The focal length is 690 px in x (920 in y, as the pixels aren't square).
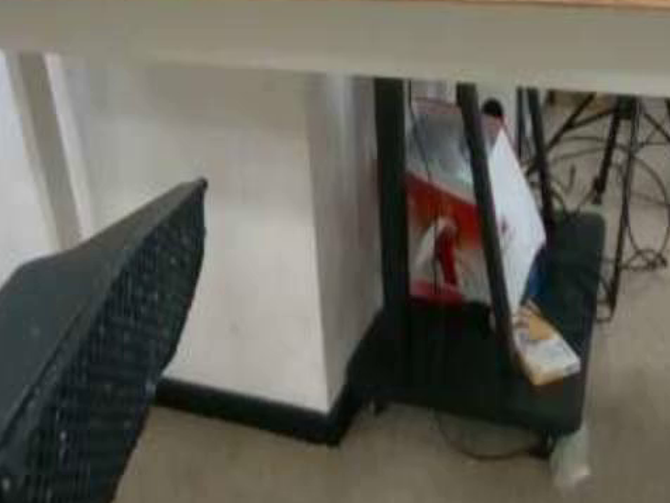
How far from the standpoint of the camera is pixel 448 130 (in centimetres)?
129.3

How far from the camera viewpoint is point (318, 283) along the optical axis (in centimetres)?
117.3

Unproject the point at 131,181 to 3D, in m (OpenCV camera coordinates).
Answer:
(-0.354, -0.095, 1.264)

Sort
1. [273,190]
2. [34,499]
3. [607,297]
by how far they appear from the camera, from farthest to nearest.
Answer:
[607,297], [273,190], [34,499]

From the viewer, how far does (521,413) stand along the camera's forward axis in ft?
3.804

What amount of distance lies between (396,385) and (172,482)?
40.7cm

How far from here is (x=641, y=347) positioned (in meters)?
1.361

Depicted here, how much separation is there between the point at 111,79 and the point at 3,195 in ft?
1.289

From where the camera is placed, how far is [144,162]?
123.7 centimetres

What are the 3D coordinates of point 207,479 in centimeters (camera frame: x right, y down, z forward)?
(-21.5, 29.6, 125.9)

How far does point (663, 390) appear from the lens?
1.259 meters

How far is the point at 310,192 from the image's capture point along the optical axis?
1113 mm

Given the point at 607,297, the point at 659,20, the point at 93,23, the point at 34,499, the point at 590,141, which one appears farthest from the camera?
the point at 590,141

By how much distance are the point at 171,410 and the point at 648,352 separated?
0.958 meters

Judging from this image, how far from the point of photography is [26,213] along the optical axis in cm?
143.2

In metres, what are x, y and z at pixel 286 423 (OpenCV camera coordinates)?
(-0.083, 0.234, 1.297)

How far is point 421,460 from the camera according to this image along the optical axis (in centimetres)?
121.4

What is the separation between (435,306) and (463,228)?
0.185 meters

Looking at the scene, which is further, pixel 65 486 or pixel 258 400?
pixel 258 400

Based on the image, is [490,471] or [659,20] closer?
[659,20]

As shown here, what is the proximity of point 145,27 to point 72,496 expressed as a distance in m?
0.265

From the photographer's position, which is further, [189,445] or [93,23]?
[189,445]

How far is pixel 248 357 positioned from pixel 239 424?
11.6 centimetres
